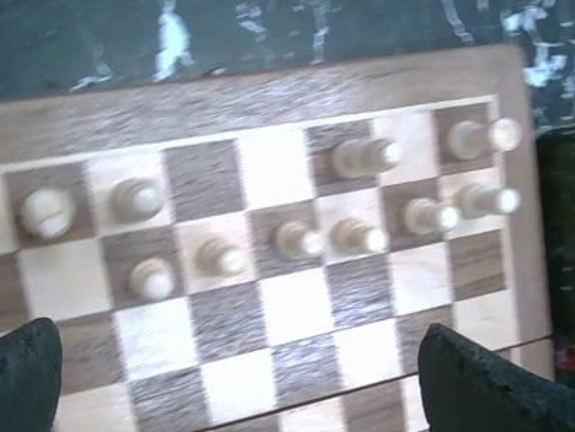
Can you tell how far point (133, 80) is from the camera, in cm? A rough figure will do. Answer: 27 cm
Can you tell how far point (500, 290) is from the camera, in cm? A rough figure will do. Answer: 30 cm
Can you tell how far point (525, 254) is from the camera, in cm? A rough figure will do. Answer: 31 cm
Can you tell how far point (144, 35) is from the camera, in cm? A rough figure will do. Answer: 27 cm
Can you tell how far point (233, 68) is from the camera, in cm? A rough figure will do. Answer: 28 cm
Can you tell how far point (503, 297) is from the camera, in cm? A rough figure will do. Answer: 31 cm
